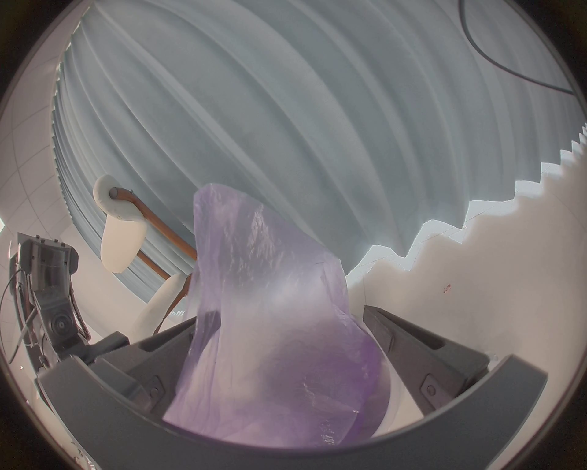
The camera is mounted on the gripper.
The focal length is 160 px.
Operator: hey which is further back, the spot at pixel (295,104) or the spot at pixel (314,154)
Robot: The spot at pixel (314,154)
Operator: hey which is further back, the spot at pixel (234,163) or the spot at pixel (260,182)
Robot: The spot at pixel (234,163)
Operator: hey which is further back, the spot at pixel (391,168) or the spot at pixel (204,151)
Robot: The spot at pixel (204,151)
Operator: Estimate the distance that separates the spot at pixel (174,157) and the spot at pixel (391,168). Report lengths in cm. A rough figure will do.
Robot: 60 centimeters
Operator: Estimate the distance between the camera and the spot at pixel (174,157). Report lengths in cm. A rough figure will do.
Robot: 37 centimeters
Operator: If you stretched a string from the spot at pixel (295,104) straight to the spot at pixel (234,163), how long would it be, in cm? A rough figure will do.
Robot: 24 centimeters
Operator: The spot at pixel (204,151) from the spot at pixel (260,182), distance, in cm? A rough figure will do.
Robot: 22 centimeters
